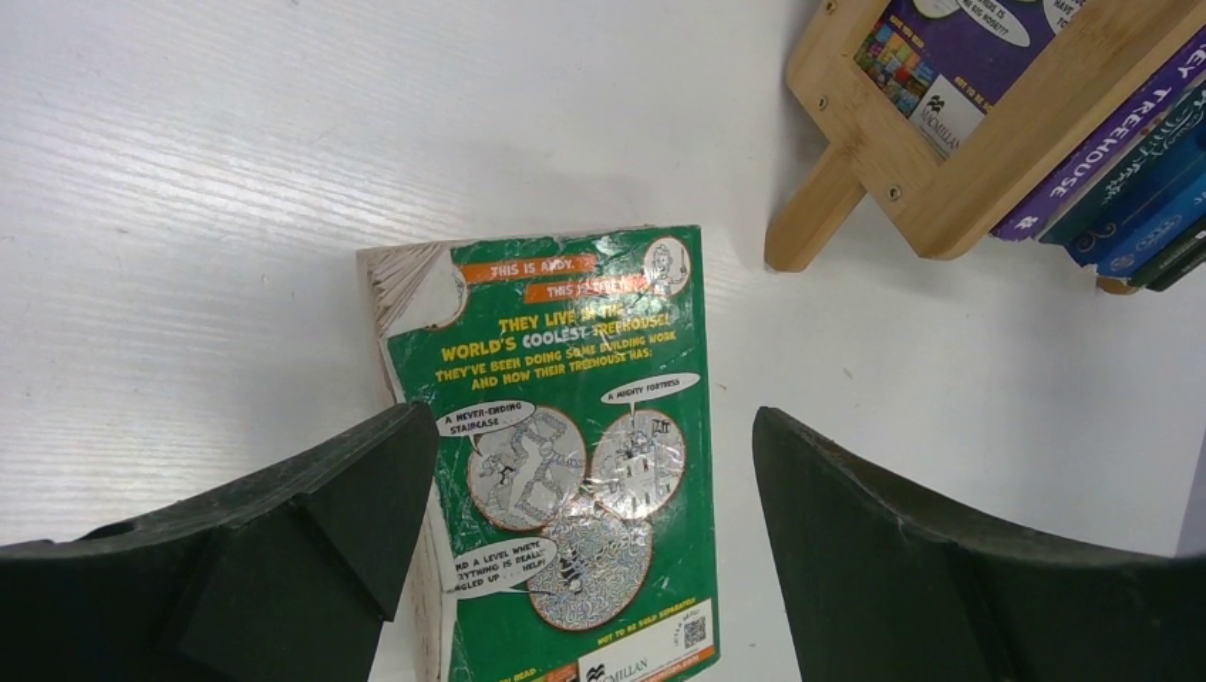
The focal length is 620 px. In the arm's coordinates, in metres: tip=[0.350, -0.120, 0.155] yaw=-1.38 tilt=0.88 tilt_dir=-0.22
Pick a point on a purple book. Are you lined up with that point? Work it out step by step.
Purple book: pixel (1154, 98)
Where the gripper would land, going straight down: (515, 377)
Error right in the image ~ 0.202 m
Error up in the image ~ 0.094 m
Image right, in the arm's axes = (cos(yaw), sin(yaw)) = (cos(-1.38), sin(-1.38)) = (0.190, -0.982)
Image up, in the arm's axes = (-sin(yaw), cos(yaw)) = (0.982, 0.190)
Move = error right * image right + error up * image up = 0.202 * (0.190, -0.982) + 0.094 * (0.982, 0.190) = (0.131, -0.181) m
Target = tip + move = (0.350, -0.120) + (0.131, -0.181) = (0.481, -0.301) m
Distance to move = sqrt(0.131**2 + (-0.181)**2) = 0.223 m
Lined up (within 0.02 m)? 0.223 >= 0.02, so no
